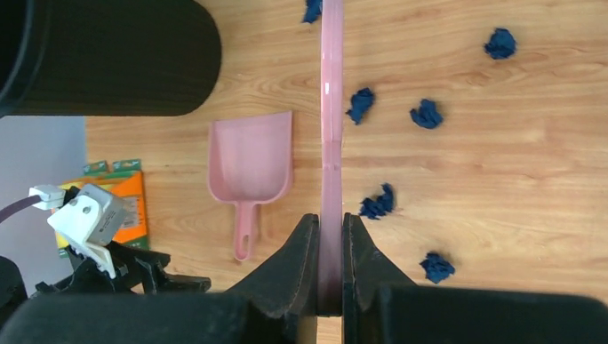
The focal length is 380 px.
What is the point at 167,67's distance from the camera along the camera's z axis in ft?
1.623

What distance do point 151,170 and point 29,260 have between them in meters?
0.291

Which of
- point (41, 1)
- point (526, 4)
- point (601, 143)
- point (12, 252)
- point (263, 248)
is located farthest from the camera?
point (12, 252)

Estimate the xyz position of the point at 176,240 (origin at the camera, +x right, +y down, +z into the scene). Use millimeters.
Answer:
(-211, 114, 649)

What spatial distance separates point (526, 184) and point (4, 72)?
642 millimetres

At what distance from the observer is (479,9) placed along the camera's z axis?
0.414 metres

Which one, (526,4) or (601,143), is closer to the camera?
(601,143)

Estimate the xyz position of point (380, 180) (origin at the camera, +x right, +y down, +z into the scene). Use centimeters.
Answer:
(9.7, 1.1, 47.8)

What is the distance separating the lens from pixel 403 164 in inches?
18.24

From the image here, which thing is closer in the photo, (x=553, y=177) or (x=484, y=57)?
(x=553, y=177)

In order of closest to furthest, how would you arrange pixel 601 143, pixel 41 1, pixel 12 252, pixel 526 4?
pixel 41 1 < pixel 601 143 < pixel 526 4 < pixel 12 252

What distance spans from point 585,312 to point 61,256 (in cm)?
86.5

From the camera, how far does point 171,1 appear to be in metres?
0.499

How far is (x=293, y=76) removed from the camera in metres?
0.529

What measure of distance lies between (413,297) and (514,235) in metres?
0.442

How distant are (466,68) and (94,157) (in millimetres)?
660

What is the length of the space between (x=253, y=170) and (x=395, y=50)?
259mm

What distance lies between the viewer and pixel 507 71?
15.90 inches

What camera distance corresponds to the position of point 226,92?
0.585 m

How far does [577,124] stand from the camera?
375 mm

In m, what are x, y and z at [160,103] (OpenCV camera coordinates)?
(-0.195, -0.094, 0.535)

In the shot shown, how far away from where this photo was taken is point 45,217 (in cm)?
73.6

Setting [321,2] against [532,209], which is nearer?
[532,209]
